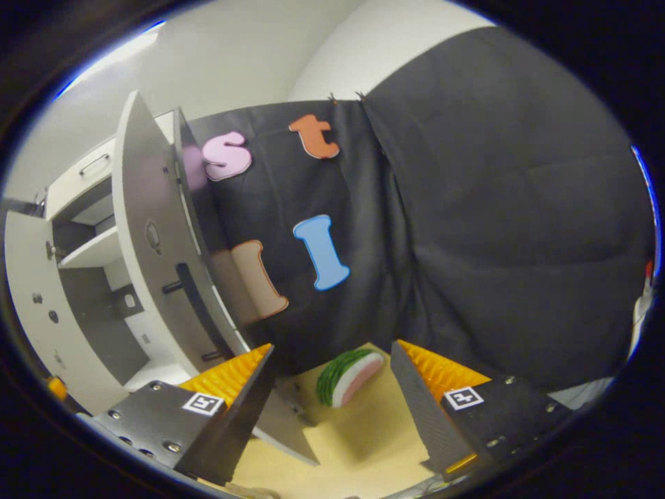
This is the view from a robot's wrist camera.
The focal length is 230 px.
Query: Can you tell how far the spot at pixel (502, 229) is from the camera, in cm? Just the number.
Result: 56.0
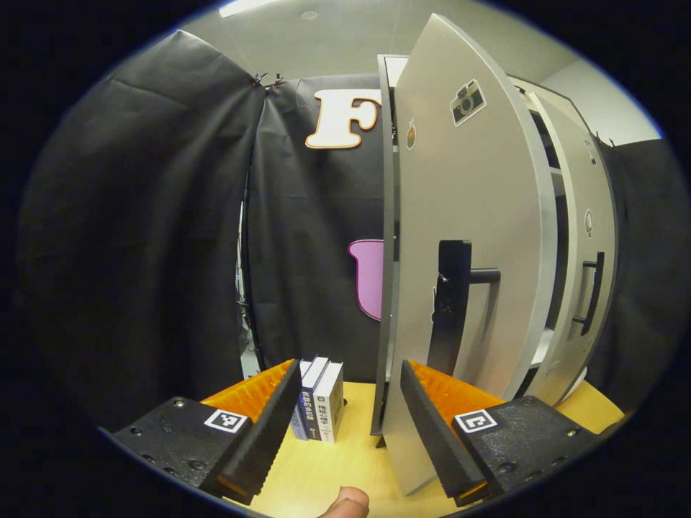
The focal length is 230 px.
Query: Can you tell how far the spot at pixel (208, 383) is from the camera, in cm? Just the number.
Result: 51.2
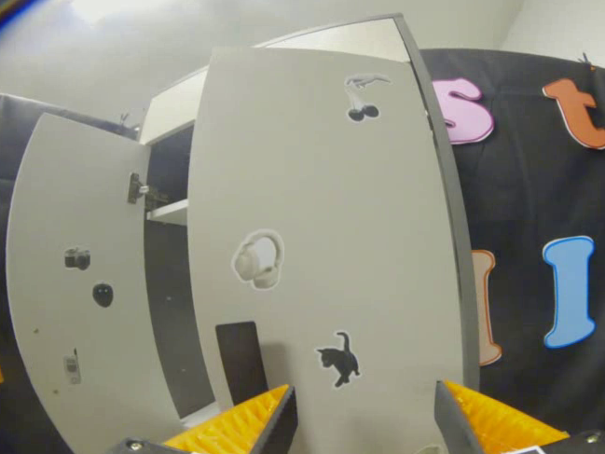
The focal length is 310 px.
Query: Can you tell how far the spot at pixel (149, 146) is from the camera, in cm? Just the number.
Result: 51.7
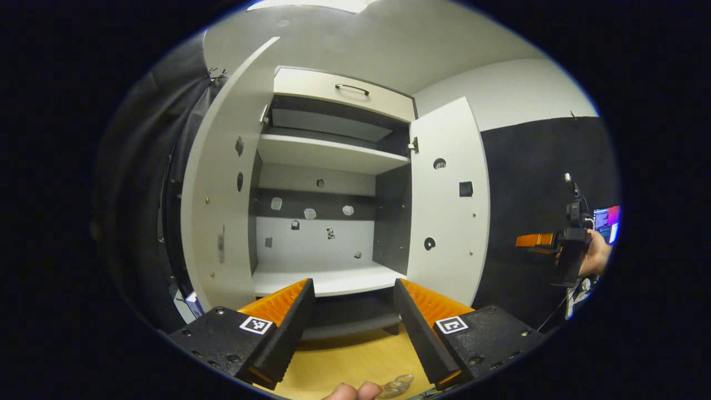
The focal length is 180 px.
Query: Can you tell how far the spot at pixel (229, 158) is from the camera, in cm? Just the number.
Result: 18.9
